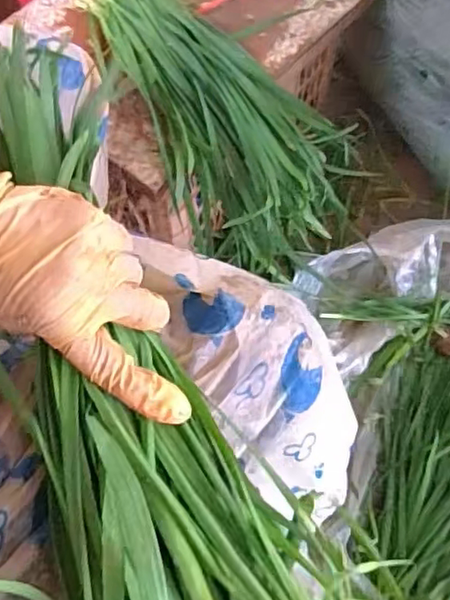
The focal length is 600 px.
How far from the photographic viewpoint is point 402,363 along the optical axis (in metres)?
0.81

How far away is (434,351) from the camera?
0.81 metres

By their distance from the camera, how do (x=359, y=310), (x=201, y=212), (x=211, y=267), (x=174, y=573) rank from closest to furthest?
(x=174, y=573) → (x=211, y=267) → (x=201, y=212) → (x=359, y=310)

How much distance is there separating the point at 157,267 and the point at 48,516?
6.27 inches

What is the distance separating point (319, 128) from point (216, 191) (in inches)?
5.14

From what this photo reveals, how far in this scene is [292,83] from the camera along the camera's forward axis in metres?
0.71

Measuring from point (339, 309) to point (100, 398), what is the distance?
0.53 metres

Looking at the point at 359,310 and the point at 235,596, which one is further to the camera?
the point at 359,310

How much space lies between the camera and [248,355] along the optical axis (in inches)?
14.65

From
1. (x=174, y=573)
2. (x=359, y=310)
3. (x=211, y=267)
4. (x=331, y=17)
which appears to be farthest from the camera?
(x=359, y=310)

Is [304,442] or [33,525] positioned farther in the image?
[304,442]

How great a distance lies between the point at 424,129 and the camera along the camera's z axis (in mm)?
811

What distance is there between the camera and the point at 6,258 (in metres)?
0.29

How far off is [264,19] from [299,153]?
206 mm

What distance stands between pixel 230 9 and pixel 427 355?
51.1cm

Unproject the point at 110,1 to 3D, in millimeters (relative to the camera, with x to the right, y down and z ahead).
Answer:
(-130, -340, 665)

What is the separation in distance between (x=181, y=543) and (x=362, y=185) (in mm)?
730

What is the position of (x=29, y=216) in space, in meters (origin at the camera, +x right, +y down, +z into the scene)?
(-0.100, -0.043, 0.303)

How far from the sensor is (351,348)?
0.77 meters

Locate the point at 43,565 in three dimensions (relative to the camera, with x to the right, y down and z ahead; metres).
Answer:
(-0.093, 0.135, 0.311)

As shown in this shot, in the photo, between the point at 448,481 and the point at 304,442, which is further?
the point at 448,481

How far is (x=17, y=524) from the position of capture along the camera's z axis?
1.011ft

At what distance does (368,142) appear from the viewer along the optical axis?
3.071 ft
